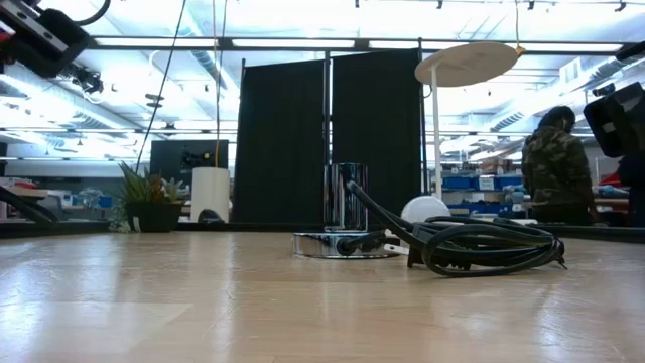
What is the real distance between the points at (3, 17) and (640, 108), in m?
0.534
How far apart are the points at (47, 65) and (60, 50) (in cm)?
2.6
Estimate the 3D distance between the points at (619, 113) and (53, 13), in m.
0.533
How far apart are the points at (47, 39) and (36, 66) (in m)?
0.030
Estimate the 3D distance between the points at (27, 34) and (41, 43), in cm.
1.1
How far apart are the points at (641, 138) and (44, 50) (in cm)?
52.9
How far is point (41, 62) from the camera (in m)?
0.277
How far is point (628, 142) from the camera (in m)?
0.309
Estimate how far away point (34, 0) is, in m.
0.315
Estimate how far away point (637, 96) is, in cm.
29.0
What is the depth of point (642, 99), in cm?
28.6
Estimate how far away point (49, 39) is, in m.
0.293
